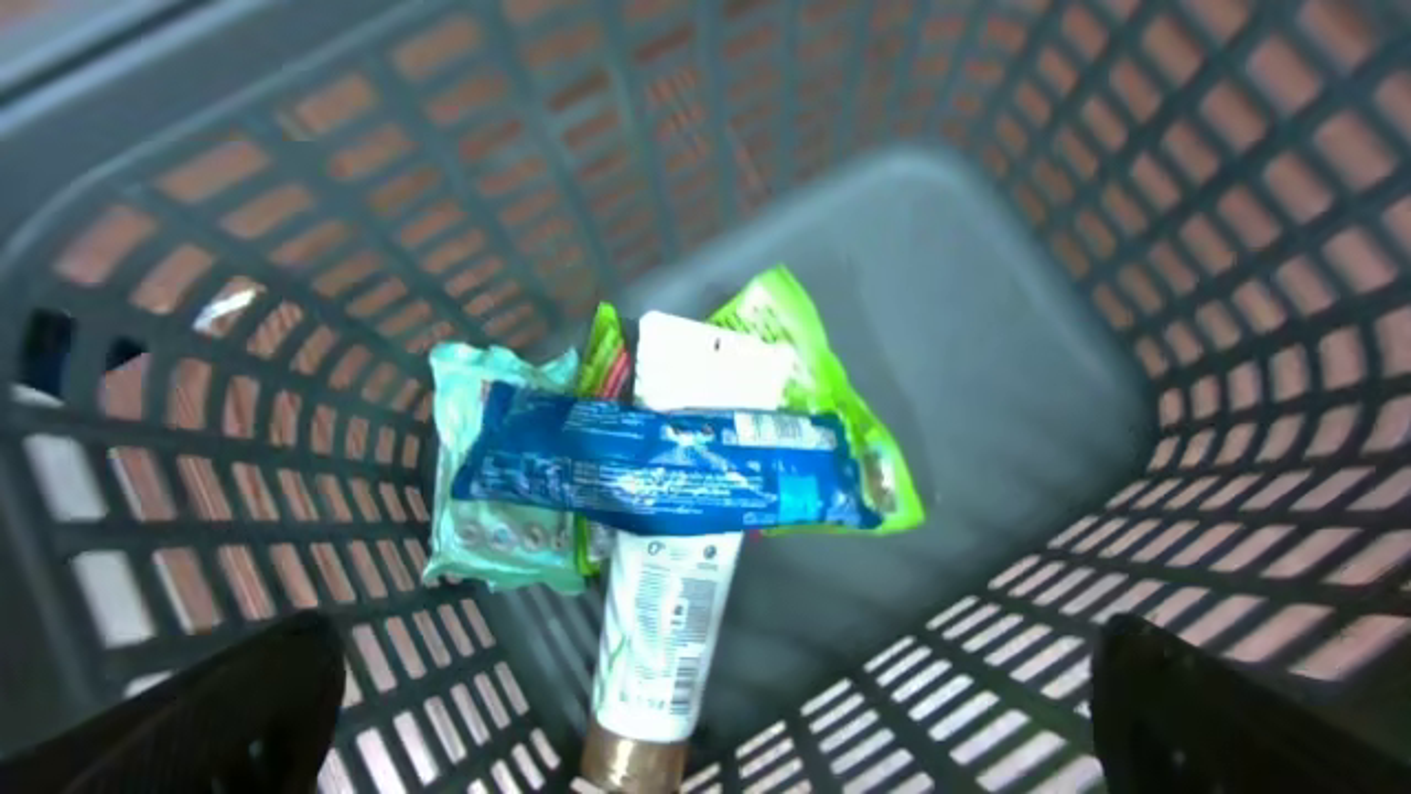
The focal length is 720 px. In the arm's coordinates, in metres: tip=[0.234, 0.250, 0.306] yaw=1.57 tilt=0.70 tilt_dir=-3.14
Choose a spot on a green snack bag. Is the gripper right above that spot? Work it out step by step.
Green snack bag: at (772, 312)
Where the gripper would land: (707, 598)
Offset right in the image ≈ 0.031 m
Offset up in the image ≈ 0.136 m
Image right, in the arm's axes = (cos(yaw), sin(yaw)) = (cos(1.57), sin(1.57)) = (0.001, 1.000)
Image up, in the arm's axes = (-sin(yaw), cos(yaw)) = (-1.000, 0.001)
Move = offset right · image right + offset up · image up = 0.031 · (0.001, 1.000) + 0.136 · (-1.000, 0.001) = (-0.136, 0.031) m
New position = tip + move = (0.234, 0.250) + (-0.136, 0.031) = (0.098, 0.281) m
Distance to move = √((-0.136)² + 0.031²) = 0.139 m
Lined up (within 0.02 m)? 0.139 ≥ 0.02, so no
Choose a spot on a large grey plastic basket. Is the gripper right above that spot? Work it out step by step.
Large grey plastic basket: at (1070, 190)
Where the gripper would land: (707, 598)
Offset right in the image ≈ 0.183 m
Offset up in the image ≈ 0.200 m
Image right, in the arm's axes = (cos(yaw), sin(yaw)) = (cos(1.57), sin(1.57)) = (0.001, 1.000)
Image up, in the arm's axes = (-sin(yaw), cos(yaw)) = (-1.000, 0.001)
Move = offset right · image right + offset up · image up = 0.183 · (0.001, 1.000) + 0.200 · (-1.000, 0.001) = (-0.200, 0.183) m
New position = tip + move = (0.234, 0.250) + (-0.200, 0.183) = (0.034, 0.433) m
Distance to move = √((-0.200)² + 0.183²) = 0.271 m
Lined up (within 0.02 m)? 0.271 ≥ 0.02, so no
